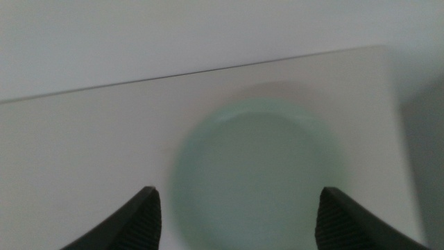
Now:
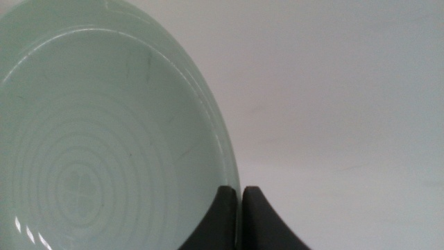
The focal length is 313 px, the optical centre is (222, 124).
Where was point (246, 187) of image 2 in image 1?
on the gripper
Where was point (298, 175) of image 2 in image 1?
out of view
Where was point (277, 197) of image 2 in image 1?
out of view
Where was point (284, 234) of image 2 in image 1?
on the gripper
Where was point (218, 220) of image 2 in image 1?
on the gripper
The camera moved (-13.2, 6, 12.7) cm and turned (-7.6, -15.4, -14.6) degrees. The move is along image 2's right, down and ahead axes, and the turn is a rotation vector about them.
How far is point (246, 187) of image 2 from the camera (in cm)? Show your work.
Match in image 1: it moves with the camera, so can't triangulate
Depth ~ 11.6 cm
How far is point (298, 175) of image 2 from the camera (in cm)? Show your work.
Match in image 1: out of view, so can't triangulate
Depth ~ 26.3 cm
